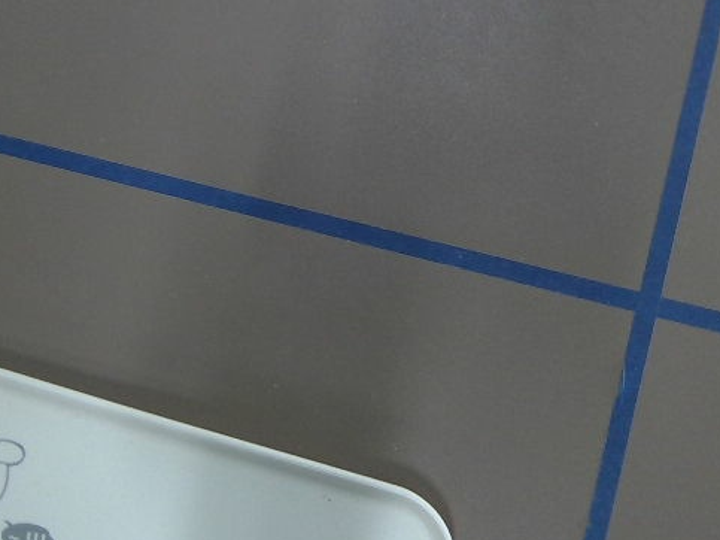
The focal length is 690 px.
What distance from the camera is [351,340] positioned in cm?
34.8

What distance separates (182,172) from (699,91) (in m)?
0.265

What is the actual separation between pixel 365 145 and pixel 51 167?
0.548ft

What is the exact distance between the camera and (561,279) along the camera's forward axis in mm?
347

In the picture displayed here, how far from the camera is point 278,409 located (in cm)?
34.8

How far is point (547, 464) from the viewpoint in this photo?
0.344 meters

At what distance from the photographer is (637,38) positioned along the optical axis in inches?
13.80

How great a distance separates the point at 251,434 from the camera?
0.347 meters

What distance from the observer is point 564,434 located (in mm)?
344

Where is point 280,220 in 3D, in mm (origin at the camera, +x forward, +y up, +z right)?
(351, 26, -41)

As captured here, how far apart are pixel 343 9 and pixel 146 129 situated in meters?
0.121

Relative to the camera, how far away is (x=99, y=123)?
35.5 centimetres

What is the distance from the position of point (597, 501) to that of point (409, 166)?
0.187m

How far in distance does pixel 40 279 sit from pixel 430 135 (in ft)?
0.708

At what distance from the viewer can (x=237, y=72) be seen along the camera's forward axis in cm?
35.4

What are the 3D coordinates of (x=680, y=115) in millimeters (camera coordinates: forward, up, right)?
(348, 77, 160)

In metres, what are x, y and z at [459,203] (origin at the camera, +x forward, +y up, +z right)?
(0.349, 0.034, 0.050)

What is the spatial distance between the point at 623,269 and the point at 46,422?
11.79 inches
